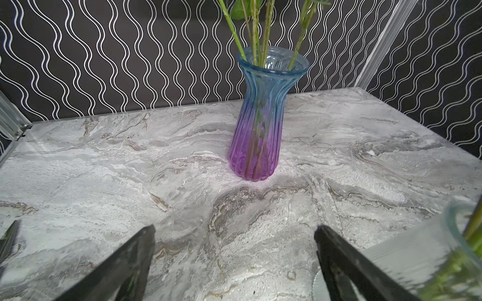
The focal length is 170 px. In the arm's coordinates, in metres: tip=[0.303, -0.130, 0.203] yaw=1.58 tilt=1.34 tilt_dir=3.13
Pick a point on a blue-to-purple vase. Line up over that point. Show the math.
Blue-to-purple vase: pixel (260, 117)
Where the gripper would land: below the picture
Offset right in the picture ≈ 0.043 m
Offset up in the picture ≈ 0.185 m
Picture right, in the arm's axes = (cos(yaw), sin(yaw)) = (cos(1.58), sin(1.58)) = (-0.009, 1.000)
Picture up, in the arm's axes = (-sin(yaw), cos(yaw)) = (-1.000, -0.009)
Move = offset right * picture right + offset up * picture up = 0.043 * (-0.009, 1.000) + 0.185 * (-1.000, -0.009) = (-0.185, 0.041) m
Goal = tip + move = (0.303, -0.130) + (-0.185, 0.041) = (0.118, -0.089) m
Length of the move = sqrt((-0.185)^2 + 0.041^2) = 0.189 m
Lined up already (within 0.02 m)? 0.189 >= 0.02, so no
